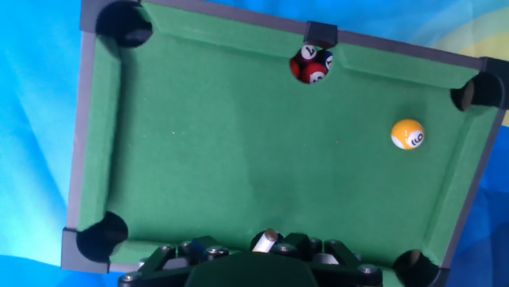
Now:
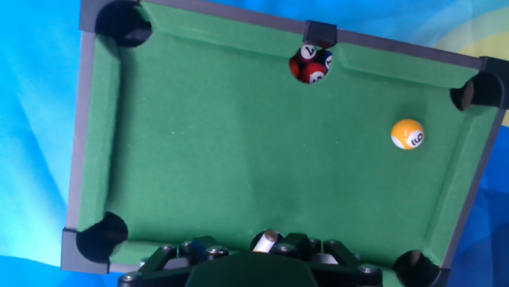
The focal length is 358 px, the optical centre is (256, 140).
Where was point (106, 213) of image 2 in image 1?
[107, 212]
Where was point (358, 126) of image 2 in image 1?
[358, 126]
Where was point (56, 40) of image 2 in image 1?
[56, 40]
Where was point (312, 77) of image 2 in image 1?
[313, 77]
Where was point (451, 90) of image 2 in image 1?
[451, 90]
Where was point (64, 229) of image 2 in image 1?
[64, 229]
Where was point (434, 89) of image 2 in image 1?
[434, 90]
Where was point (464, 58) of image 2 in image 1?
[465, 59]
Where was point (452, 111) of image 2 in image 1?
[452, 111]
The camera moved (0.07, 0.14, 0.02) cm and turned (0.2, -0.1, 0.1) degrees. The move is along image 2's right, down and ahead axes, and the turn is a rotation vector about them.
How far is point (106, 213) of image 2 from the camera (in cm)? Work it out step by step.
Match in image 1: (107, 212)
Lens distortion: small
With the camera's turn undone = (107, 212) rotated by (-0.2, 0.1, -0.1) degrees = (108, 214)
Shift in x = 108 - 106 = 2 px, too small to triangulate
Depth ~ 31.1 cm
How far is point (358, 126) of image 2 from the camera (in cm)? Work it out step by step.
Match in image 1: (358, 126)
Lens distortion: small
With the camera's turn undone = (358, 126) rotated by (-0.2, 0.1, -0.1) degrees = (359, 127)
Shift in x = 359 - 358 = 1 px, too small to triangulate
Depth ~ 31.3 cm
